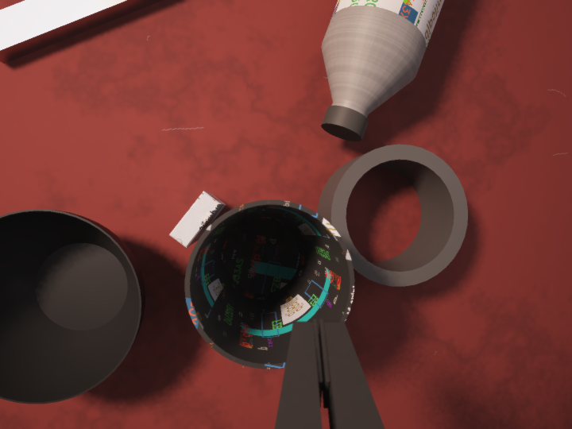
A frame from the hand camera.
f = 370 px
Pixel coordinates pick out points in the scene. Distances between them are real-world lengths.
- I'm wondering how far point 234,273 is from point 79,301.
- around 11.5cm
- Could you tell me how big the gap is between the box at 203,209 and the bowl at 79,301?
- around 2.7cm
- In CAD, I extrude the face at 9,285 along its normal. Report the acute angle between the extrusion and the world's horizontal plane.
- around 35°
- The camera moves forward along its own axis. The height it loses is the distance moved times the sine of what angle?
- around 84°
